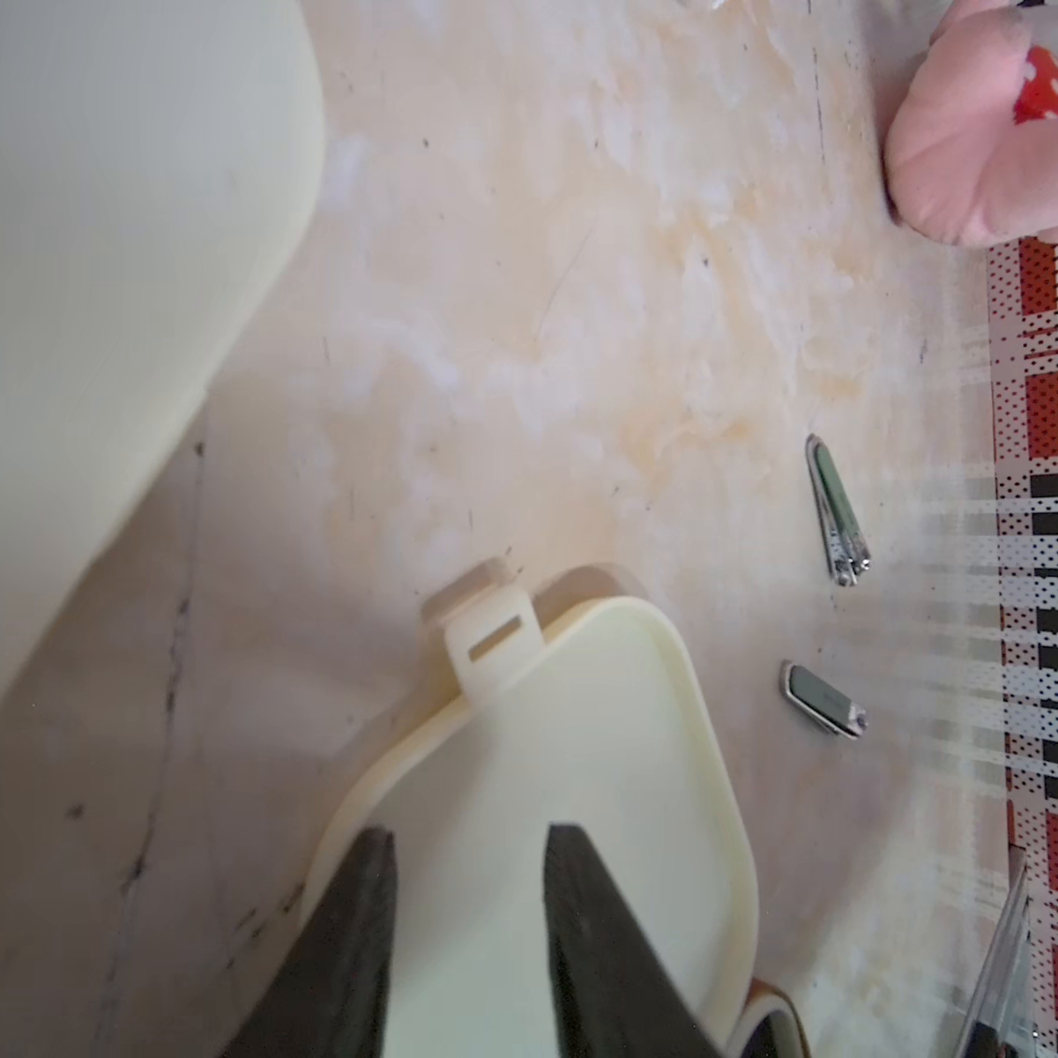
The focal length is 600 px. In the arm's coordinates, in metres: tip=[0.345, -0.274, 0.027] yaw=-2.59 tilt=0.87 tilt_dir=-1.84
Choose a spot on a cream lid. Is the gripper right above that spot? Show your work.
Cream lid: at (618, 733)
Spot straight below the gripper: (419, 835)
Gap right in the image ~ 0.056 m
Gap up in the image ~ 0.008 m
Image right, in the arm's axes = (cos(yaw), sin(yaw)) = (cos(-2.59), sin(-2.59)) = (-0.852, -0.524)
Image up, in the arm's axes = (-sin(yaw), cos(yaw)) = (0.524, -0.852)
Move = gap right * image right + gap up * image up = 0.056 * (-0.852, -0.524) + 0.008 * (0.524, -0.852) = (-0.044, -0.036) m
Target = tip + move = (0.345, -0.274) + (-0.044, -0.036) = (0.301, -0.310) m
Length of the move = sqrt((-0.044)**2 + (-0.036)**2) = 0.057 m
Lined up (within 0.02 m)? 0.057 >= 0.02, so no
